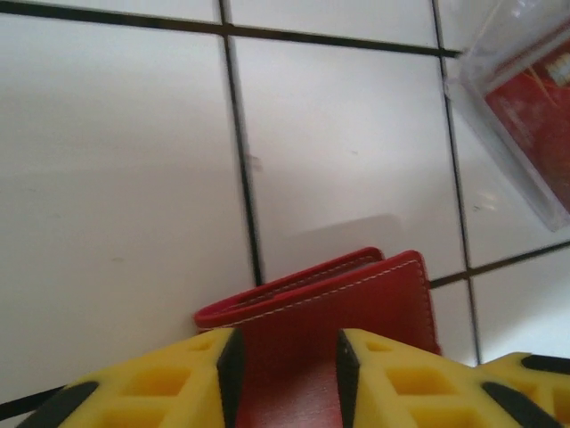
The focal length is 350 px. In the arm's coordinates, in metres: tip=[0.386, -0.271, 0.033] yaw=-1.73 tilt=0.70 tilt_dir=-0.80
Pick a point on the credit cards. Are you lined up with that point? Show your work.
Credit cards: pixel (534, 117)
Where the gripper would land, going straight down: (278, 339)
Gap right in the picture ≈ 0.120 m
Gap up in the picture ≈ 0.082 m
Picture right, in the arm's axes = (cos(yaw), sin(yaw)) = (cos(-1.73), sin(-1.73)) = (-0.159, -0.987)
Picture up, in the arm's axes = (-sin(yaw), cos(yaw)) = (0.987, -0.159)
Move = gap right · picture right + gap up · picture up = 0.120 · (-0.159, -0.987) + 0.082 · (0.987, -0.159) = (0.062, -0.131) m
New position = tip + move = (0.386, -0.271) + (0.062, -0.131) = (0.448, -0.402) m
Length of the move = √(0.062² + (-0.131)²) = 0.145 m
Lined up (within 0.02 m)? 0.145 ≥ 0.02, so no
